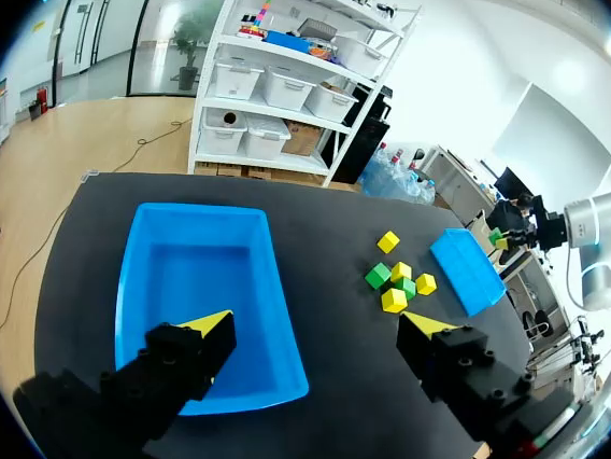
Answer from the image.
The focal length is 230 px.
depth of the spot at column 394, row 359
[A] 285 millimetres [B] 157 millimetres
Answer: [A]
depth of the spot at column 243, row 227
[A] 297 millimetres [B] 201 millimetres
Answer: [A]
depth of the spot at column 259, row 97
[A] 321 millimetres [B] 651 millimetres [C] 2681 millimetres [D] 1321 millimetres
Answer: [D]
